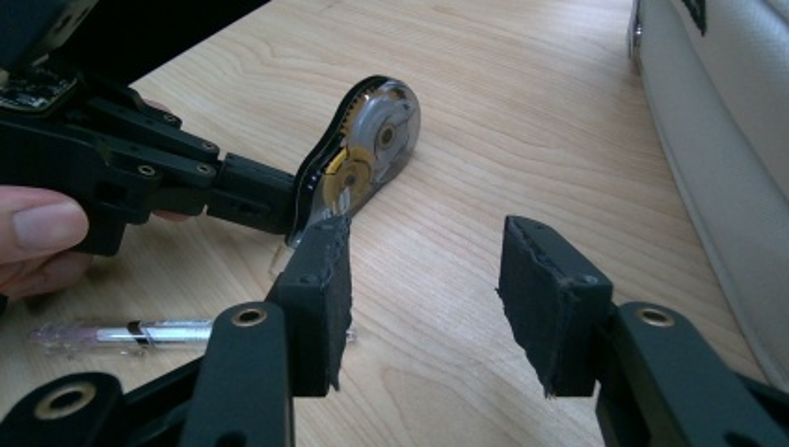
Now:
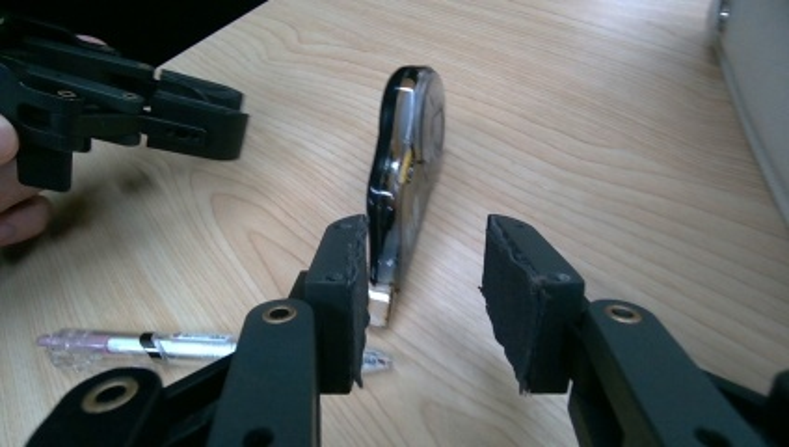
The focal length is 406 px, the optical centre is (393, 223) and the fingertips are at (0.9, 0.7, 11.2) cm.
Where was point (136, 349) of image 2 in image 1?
[125, 336]
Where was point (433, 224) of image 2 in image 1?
[392, 217]
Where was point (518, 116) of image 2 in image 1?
[469, 121]
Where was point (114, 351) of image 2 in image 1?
[103, 339]
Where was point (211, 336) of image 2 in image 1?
[194, 321]
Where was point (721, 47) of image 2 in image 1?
[639, 60]
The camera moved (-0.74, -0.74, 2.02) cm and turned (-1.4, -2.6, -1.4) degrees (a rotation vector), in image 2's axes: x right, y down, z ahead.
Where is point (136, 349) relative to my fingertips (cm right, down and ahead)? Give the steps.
In image 1: (125, 336)
Lens distortion: small
With the camera's turn undone = (125, 336) rotated by (1.4, 2.6, 1.4) degrees = (150, 316)
Parallax in y = 316 - 349 = -33 px
Pixels from centre = 316 - 223 = 93 px
Depth = (focal length * move down - pixels from centre * move ahead) / parallax = (406 * (-0.74) - 93 * 2.02) / (-33) = (-300.44 - 187.86) / (-33) = -488.3 / (-33) = 14.8 cm
Right of the camera = (x - centre x) * depth / focal length = (136 - 393) * 14.8 / 406 = -9.4 cm
Down from the camera = (y - centre y) * depth / focal length = (349 - 223) * 14.8 / 406 = 4.6 cm
Offset = (right, down, depth) - fingertips = (-9.4, 4.6, 14.8) - (0.9, 0.7, 11.2) = (-10.3, 3.9, 3.6) cm
Between the fingers? no
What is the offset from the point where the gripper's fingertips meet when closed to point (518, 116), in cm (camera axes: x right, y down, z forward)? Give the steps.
In image 1: (469, 121)
Lens distortion: small
With the camera's turn undone = (469, 121) rotated by (1.4, 2.6, 1.4) degrees = (491, 111)
Parallax in x = 491 - 518 = -27 px
Pixels from centre = 491 - 393 = 98 px
Depth = (focal length * move right - pixels from centre * move ahead) / parallax = (406 * (-0.74) - 98 * 2.02) / (-27) = (-300.44 - 197.96) / (-27) = -498.4 / (-27) = 18.5 cm
Right of the camera = (x - centre x) * depth / focal length = (518 - 393) * 18.5 / 406 = 5.7 cm
Down from the camera = (y - centre y) * depth / focal length = (116 - 223) * 18.5 / 406 = -4.9 cm
Offset = (right, down, depth) - fingertips = (5.7, -4.9, 18.5) - (0.9, 0.7, 11.2) = (4.8, -5.6, 7.3) cm
Between the fingers? no
